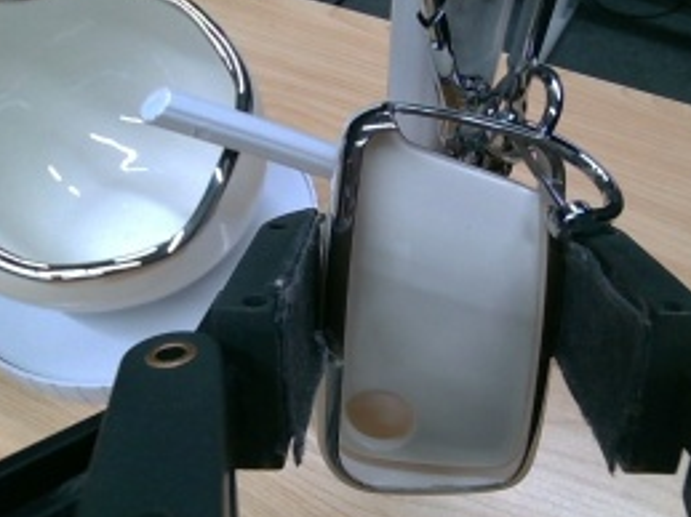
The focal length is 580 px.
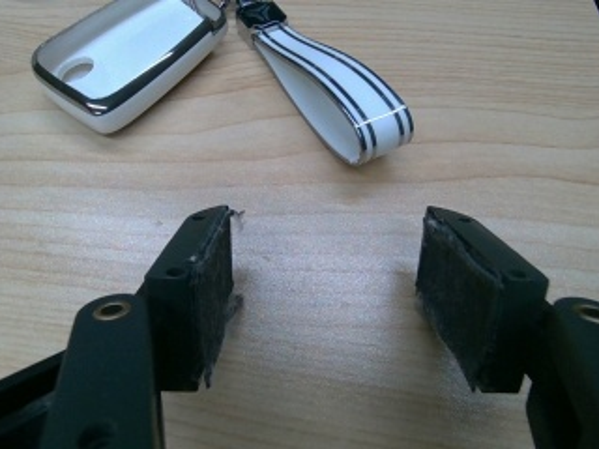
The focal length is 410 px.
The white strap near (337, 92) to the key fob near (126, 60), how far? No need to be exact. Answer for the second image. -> 7 centimetres
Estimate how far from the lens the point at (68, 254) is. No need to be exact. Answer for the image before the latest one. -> 26 centimetres
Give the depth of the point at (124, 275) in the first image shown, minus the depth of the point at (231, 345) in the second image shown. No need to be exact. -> 10 centimetres
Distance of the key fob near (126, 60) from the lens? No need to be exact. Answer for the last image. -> 13 centimetres
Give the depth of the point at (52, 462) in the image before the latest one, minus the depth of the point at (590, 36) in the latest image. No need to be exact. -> -9 centimetres
